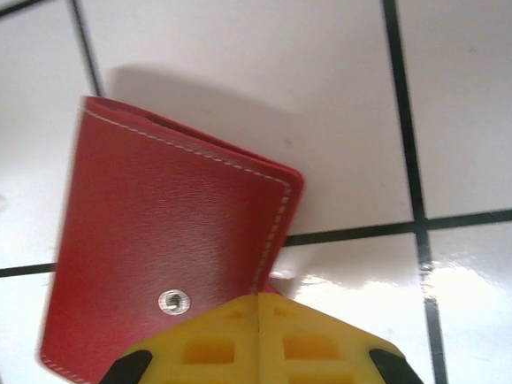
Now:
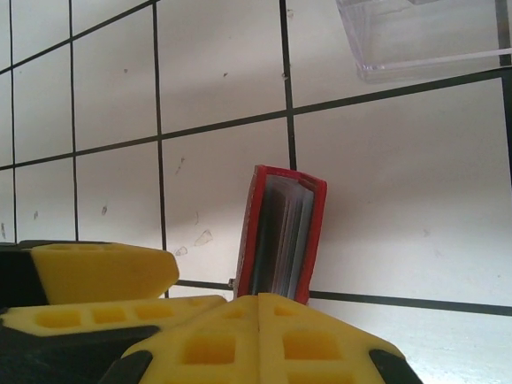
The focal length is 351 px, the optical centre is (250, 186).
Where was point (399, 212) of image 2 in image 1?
[249, 120]
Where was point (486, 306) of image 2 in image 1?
[371, 228]
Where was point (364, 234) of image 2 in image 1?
hidden
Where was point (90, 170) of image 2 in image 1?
out of view
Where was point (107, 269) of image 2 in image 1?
out of view
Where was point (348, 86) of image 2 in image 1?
out of view
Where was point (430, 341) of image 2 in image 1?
[310, 286]
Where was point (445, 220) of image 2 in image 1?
[310, 120]
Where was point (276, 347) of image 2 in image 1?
on the gripper
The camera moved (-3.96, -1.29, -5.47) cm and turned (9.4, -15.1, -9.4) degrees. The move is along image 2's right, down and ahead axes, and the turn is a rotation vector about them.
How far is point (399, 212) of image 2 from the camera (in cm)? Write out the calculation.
Same point in image 1: (249, 120)
Lens distortion: small
With the camera's turn undone = (249, 120) rotated by (-9.4, 15.1, 9.4) degrees = (349, 186)
Shift in x = 349 − 399 = -50 px
Pixels from centre = 349 − 250 = 99 px
Depth = (focal length × move right − pixels from centre × move ahead) / shift = (351 × (-3.96) − 99 × (-5.47)) / (-50) = (-1389.96 − (-541.53)) / (-50) = -848.43 / (-50) = 17.0 cm
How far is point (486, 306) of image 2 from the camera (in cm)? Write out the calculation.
Same point in image 1: (371, 228)
Lens distortion: small
With the camera's turn undone = (371, 228) rotated by (-9.4, 15.1, 9.4) degrees = (480, 330)
Shift in y = 330 − 306 = 24 px
Pixels from centre = 330 − 186 = 144 px
Depth = (focal length × move down − pixels from centre × move ahead) / shift = (351 × (-1.29) − 144 × (-5.47)) / 24 = (-452.79 − (-787.68)) / 24 = 334.89 / 24 = 14.0 cm
